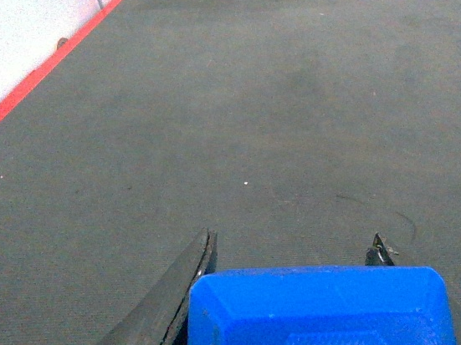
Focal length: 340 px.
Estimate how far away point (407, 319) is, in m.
0.056
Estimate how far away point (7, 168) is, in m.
0.479
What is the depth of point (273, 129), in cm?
51.2
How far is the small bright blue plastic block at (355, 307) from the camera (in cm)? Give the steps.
Actual size ≈ 4.7 cm
Opposite edges: (190, 307), (448, 307)
Apparent size = 448 − 190 = 258 px
Distance from the camera = focal length × actual size ÷ apparent size = 340 × 4.7 ÷ 258 = 6.2 cm
